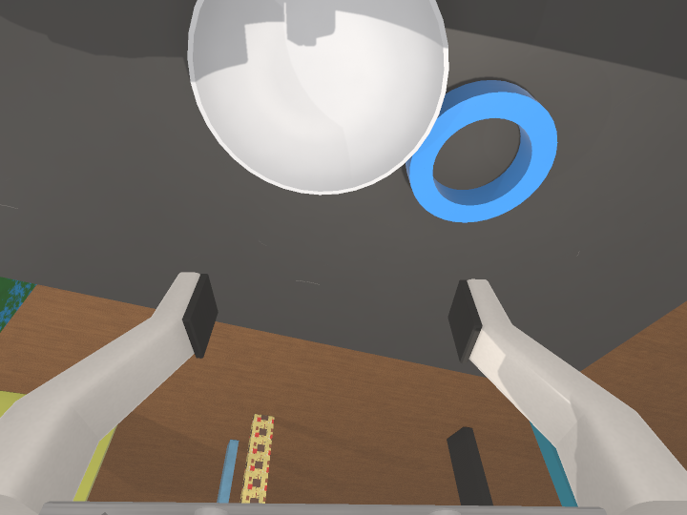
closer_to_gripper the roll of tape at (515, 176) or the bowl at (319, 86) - The bowl.
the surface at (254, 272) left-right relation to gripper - Left.
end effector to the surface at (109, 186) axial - 21.2 centimeters.
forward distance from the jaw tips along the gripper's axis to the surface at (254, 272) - 21.9 centimeters.
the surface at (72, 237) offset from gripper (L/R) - 25.7 centimeters to the left.
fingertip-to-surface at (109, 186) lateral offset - 19.9 centimeters to the left.
